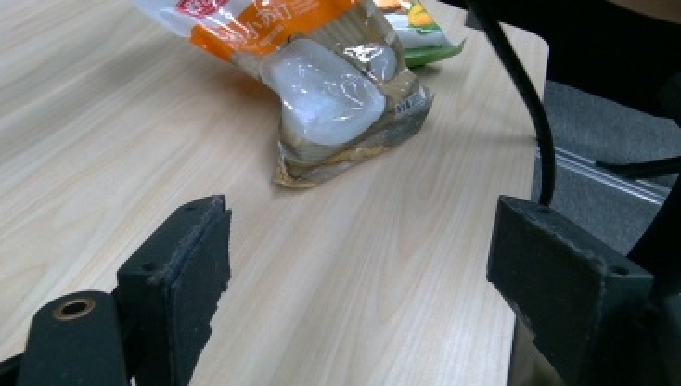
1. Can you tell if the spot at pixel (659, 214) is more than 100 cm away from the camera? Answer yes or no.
no
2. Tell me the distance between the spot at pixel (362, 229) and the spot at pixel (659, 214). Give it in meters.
0.375
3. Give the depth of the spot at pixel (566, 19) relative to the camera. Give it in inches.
49.1
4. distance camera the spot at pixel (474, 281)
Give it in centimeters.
23.8
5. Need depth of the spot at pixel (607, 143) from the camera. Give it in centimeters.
142.0
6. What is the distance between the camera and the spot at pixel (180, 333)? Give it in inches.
2.7
